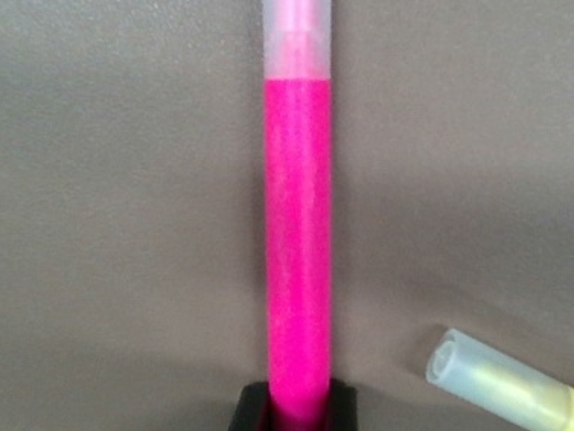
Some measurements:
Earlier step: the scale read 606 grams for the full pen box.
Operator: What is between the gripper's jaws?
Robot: The lower end of the pink marker
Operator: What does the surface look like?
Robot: A plain grey-brown surface
Operator: Can you tell how far the spot at column 245, row 146 is from the camera? Use inches. Leave out the unit.
Robot: 6
Operator: So how far is the magenta pen located at column 299, row 192 from the spot at column 245, row 146? Use inches. Leave out the unit.
Robot: 1
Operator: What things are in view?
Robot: There is a bright pink marker with a translucent cap, part of a translucent and yellow pen-like item, and black gripper tips.
Operator: Estimate the distance between the camera and the magenta pen located at column 299, row 192. Use inches. Leave out the unit.
Robot: 5
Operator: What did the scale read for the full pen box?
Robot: The scale read 606 grams.
